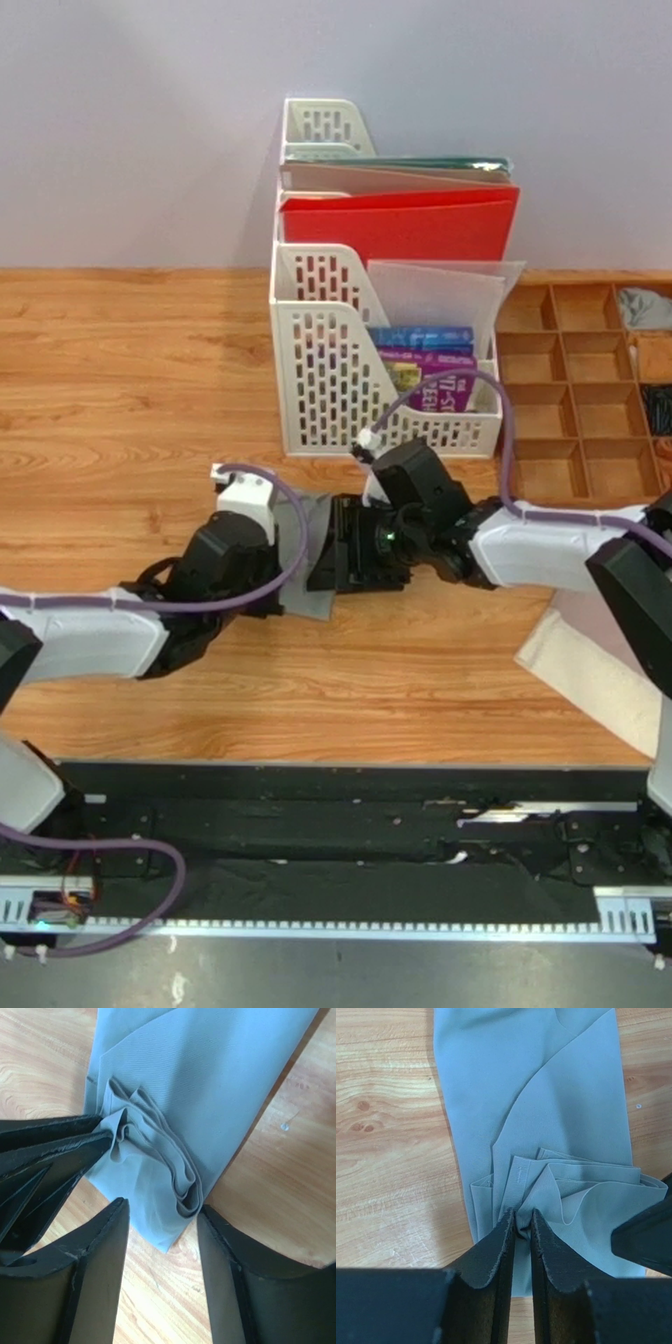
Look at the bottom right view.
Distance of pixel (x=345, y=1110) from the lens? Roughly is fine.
About 6 inches from the camera.

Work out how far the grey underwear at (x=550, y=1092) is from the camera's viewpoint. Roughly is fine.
Depth: 6 inches.

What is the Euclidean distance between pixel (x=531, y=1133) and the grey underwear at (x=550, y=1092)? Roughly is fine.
Roughly 1 inch.

